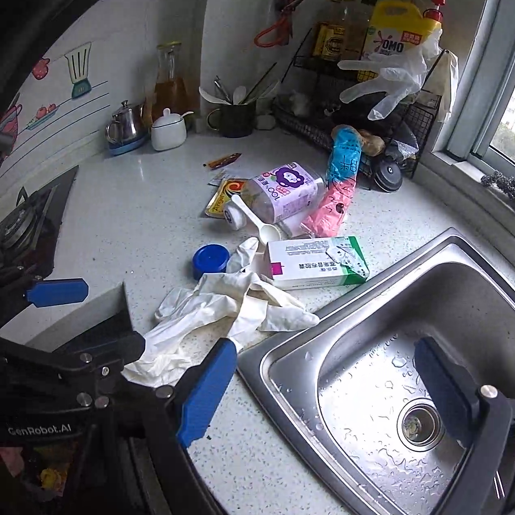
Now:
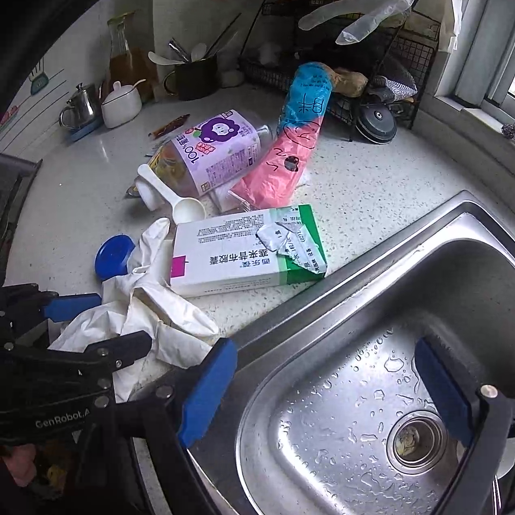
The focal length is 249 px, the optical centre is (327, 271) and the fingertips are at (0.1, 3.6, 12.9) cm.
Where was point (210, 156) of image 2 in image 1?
[287, 197]
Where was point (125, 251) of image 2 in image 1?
[223, 256]
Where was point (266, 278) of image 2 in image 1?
[334, 279]
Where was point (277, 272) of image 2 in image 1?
[342, 275]
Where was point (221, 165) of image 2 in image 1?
[292, 204]
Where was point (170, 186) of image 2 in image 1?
[254, 214]
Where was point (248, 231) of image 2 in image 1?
[320, 250]
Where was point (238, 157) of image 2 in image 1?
[303, 199]
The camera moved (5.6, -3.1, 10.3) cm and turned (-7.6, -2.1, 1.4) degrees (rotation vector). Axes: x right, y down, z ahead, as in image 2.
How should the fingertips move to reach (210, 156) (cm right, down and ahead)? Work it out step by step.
In image 1: (287, 197)
Lens distortion: too large to triangulate
Estimated depth: about 17.3 cm
Right of the camera: about -9.6 cm
Down from the camera: about -9.5 cm
Offset = (right, down, depth) - fingertips = (-9.6, -9.5, 17.3) - (0.1, 3.6, 12.9) = (-9.7, -13.1, 4.4) cm
Between the fingers? no
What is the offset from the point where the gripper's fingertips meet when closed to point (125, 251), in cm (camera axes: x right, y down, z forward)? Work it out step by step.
In image 1: (223, 256)
Lens distortion: too large to triangulate
Estimated depth: about 14.6 cm
Right of the camera: about -15.7 cm
Down from the camera: about -1.6 cm
Offset = (right, down, depth) - fingertips = (-15.7, -1.6, 14.6) - (0.1, 3.6, 12.9) = (-15.8, -5.2, 1.7) cm
Between the fingers? no
